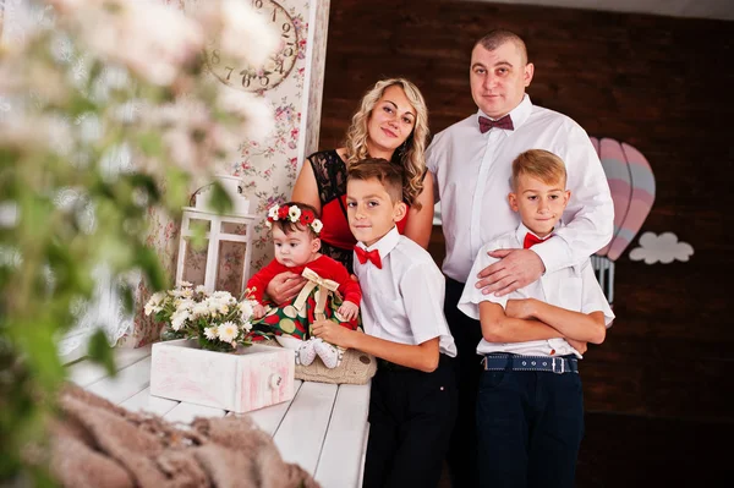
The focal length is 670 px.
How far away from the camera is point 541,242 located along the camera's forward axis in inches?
81.9

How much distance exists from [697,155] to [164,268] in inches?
196

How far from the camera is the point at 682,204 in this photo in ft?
18.5

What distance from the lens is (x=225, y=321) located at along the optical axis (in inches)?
62.6

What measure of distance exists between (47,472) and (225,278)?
2.09 metres

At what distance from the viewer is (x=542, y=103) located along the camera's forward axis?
5617mm

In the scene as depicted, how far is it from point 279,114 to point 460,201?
0.75m

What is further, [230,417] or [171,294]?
[171,294]

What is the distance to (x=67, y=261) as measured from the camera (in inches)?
15.7

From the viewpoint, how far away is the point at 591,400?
5566 millimetres

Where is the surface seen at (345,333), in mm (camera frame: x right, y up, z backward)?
(-59, -245, -1827)

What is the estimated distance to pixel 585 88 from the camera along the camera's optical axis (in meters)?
5.64

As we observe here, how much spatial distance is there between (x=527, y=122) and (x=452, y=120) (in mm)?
3284

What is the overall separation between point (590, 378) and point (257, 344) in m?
4.50

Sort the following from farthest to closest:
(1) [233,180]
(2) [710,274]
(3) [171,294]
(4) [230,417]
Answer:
(2) [710,274]
(1) [233,180]
(3) [171,294]
(4) [230,417]

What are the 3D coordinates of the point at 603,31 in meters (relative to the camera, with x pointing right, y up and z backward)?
(2.03, 1.82, -5.71)

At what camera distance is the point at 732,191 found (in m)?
5.68

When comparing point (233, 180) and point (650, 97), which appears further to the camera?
point (650, 97)

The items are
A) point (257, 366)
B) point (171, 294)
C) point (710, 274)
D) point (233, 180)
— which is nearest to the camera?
point (257, 366)

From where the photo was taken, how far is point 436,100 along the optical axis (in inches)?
221

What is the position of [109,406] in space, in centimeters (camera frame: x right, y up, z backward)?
(-36, -22, -92)

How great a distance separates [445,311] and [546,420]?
0.53 m

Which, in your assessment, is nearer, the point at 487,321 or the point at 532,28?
the point at 487,321
